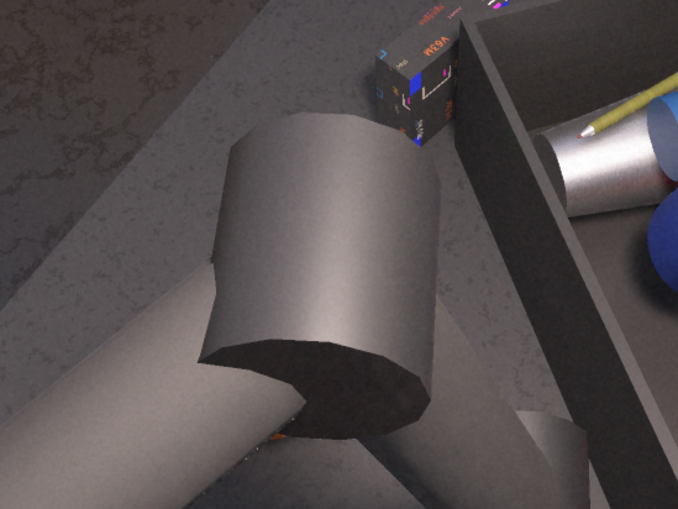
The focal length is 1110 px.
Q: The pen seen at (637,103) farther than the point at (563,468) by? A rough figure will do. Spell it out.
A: Twenty-three centimetres.
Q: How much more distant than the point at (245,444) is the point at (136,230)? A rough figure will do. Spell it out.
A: Forty-four centimetres.
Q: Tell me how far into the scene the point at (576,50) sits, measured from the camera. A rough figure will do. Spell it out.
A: Sixty-seven centimetres.
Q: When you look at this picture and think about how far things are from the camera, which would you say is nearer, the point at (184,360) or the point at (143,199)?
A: The point at (184,360).
